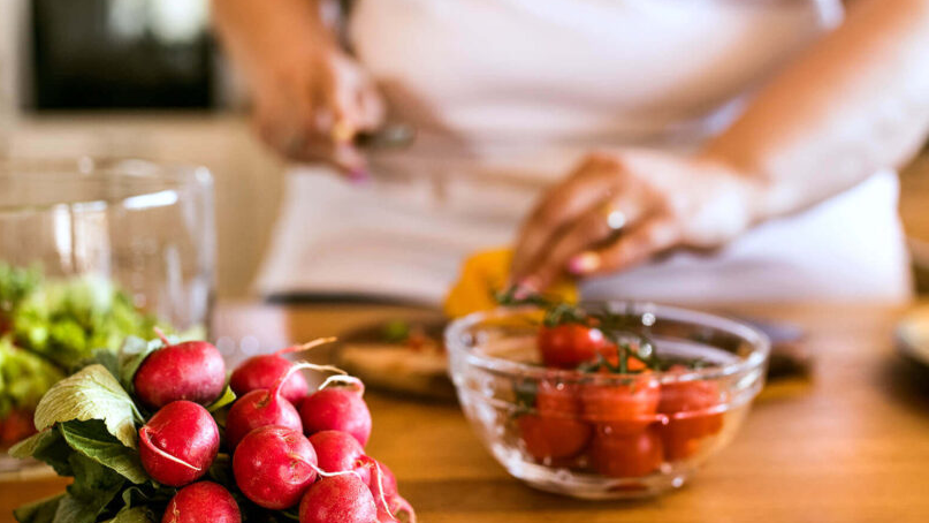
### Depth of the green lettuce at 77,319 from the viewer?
about 81.4 centimeters

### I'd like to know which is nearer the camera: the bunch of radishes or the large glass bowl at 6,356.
the bunch of radishes

